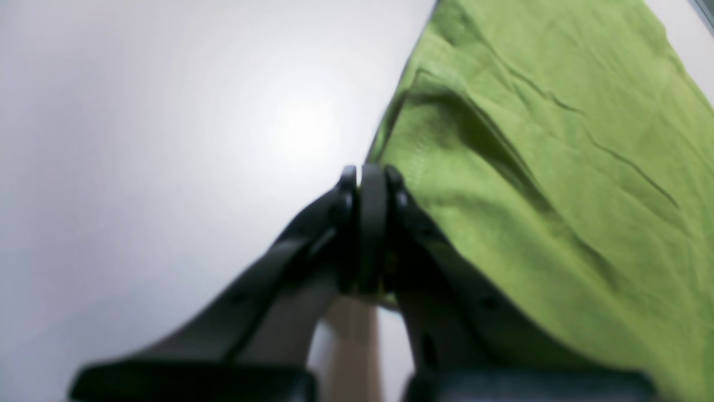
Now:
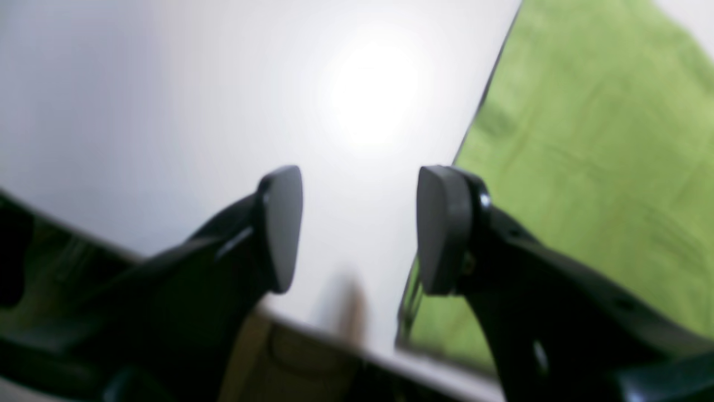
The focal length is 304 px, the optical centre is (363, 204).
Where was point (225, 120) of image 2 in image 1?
out of view
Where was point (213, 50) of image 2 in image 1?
out of view
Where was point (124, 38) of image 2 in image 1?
out of view
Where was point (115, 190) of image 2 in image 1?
out of view
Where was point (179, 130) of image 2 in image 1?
out of view
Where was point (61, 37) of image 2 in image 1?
out of view
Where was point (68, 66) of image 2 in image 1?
out of view
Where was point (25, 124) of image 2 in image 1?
out of view
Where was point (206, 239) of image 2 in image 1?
on the gripper
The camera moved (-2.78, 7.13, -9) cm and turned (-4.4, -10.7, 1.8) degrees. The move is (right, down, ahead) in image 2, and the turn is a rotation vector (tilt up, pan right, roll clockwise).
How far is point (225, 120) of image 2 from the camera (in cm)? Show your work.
In image 1: out of view, so can't triangulate
Depth ≈ 18.5 cm
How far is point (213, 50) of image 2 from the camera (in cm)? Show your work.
In image 1: out of view, so can't triangulate
Depth ≈ 18.9 cm
